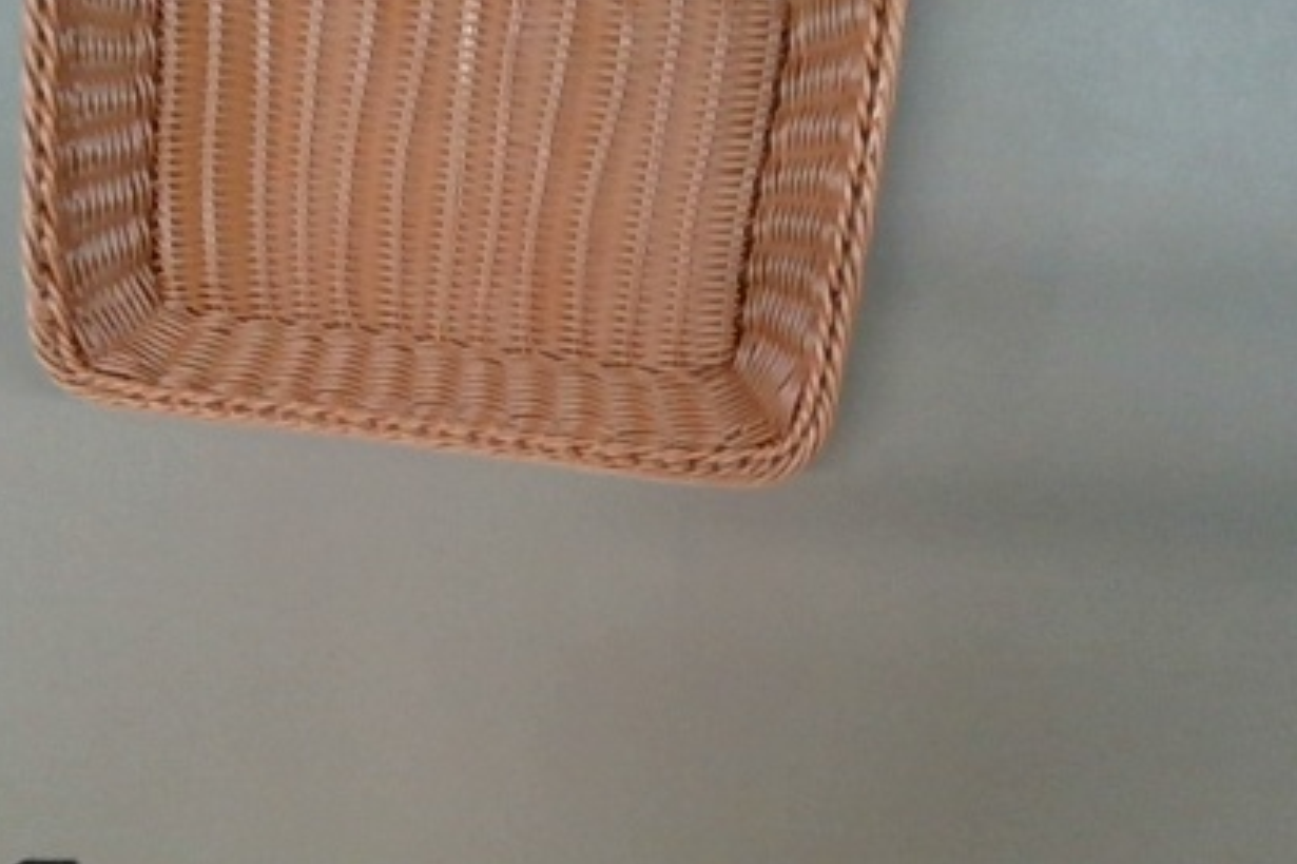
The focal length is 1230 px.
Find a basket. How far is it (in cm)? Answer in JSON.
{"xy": [453, 131], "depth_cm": 54.4}
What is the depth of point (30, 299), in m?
0.516
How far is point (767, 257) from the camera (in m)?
0.545
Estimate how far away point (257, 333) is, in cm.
56.4
